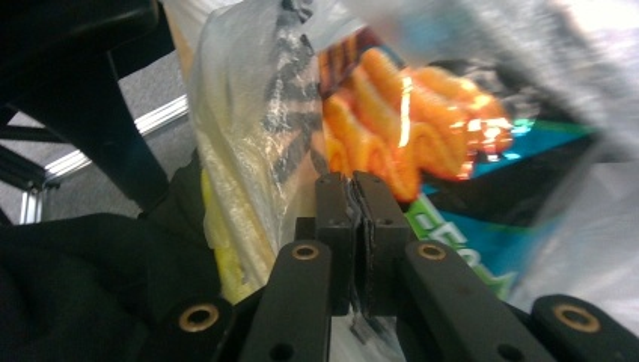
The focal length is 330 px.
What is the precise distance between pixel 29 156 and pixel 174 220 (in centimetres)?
135.4

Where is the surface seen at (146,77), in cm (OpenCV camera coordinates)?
(-74.2, -44.4, 140.6)

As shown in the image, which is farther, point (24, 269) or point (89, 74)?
point (89, 74)

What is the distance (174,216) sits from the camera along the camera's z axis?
1.125 feet

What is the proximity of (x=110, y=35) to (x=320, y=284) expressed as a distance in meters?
0.330

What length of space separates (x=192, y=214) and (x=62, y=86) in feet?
0.580

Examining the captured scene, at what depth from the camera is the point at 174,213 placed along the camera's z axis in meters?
0.347

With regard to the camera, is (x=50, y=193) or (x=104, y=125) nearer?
(x=104, y=125)

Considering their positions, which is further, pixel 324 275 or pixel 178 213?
pixel 178 213

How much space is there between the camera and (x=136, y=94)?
136.5cm

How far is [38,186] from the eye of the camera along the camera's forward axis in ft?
3.882

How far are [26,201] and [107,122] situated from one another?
1.120 metres

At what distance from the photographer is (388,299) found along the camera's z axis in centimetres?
7.7

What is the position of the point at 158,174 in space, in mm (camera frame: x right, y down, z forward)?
(-226, -9, 461)

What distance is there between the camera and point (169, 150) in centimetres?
120.4

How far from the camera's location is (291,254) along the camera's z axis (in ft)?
0.231

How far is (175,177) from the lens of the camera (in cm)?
38.9

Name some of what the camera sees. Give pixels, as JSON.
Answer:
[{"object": "film", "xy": [351, 187]}]
